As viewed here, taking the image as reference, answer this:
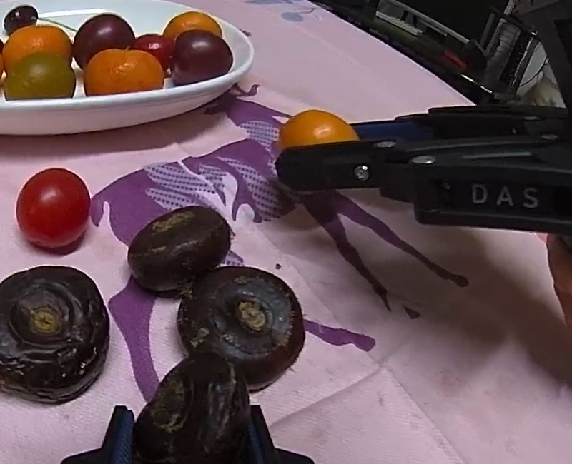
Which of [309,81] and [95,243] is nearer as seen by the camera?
[95,243]

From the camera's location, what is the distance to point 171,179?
0.209 meters

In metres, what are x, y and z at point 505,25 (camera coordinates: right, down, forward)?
(0.721, -0.669, 1.158)

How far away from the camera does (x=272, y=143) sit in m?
0.256

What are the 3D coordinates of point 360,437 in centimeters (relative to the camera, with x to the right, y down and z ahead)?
(2.8, 6.8, 13.6)

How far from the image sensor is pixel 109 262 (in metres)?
0.161

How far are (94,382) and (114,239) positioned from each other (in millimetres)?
66

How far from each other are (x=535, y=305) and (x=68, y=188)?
10.00 inches

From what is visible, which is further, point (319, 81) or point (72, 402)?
point (319, 81)

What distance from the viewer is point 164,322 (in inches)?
5.84

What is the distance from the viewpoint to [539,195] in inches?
4.24

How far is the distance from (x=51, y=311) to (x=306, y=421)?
0.290ft

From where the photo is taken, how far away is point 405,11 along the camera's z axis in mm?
1439

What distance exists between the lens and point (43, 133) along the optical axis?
0.186 metres

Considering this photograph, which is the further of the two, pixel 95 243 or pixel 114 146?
pixel 114 146

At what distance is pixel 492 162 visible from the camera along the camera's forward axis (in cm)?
11.4

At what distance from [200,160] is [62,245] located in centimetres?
9.4

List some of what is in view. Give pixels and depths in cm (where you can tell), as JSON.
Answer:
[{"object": "cherry tomato", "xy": [52, 208], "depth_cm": 14.4}, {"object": "dark water chestnut", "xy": [191, 424]}]
